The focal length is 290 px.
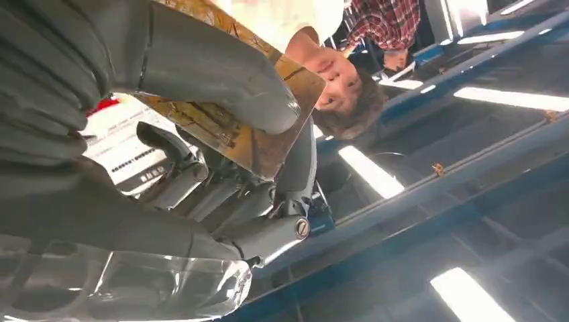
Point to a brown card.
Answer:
(272,152)

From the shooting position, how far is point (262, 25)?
731 millimetres
